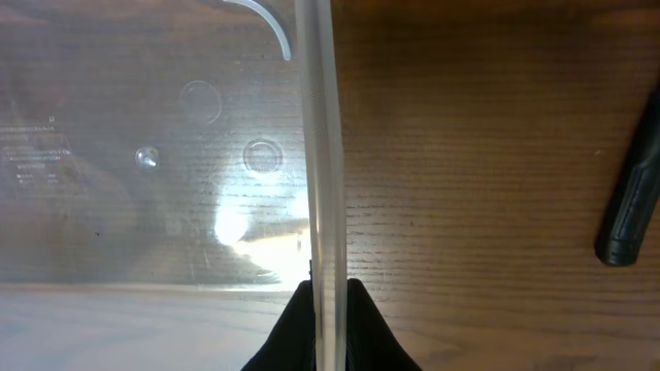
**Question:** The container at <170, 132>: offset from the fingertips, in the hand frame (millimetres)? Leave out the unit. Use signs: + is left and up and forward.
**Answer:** +79, +25, +90

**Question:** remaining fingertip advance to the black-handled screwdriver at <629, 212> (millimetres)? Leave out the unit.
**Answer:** 67

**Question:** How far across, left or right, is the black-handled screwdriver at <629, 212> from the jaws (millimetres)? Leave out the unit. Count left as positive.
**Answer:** -144

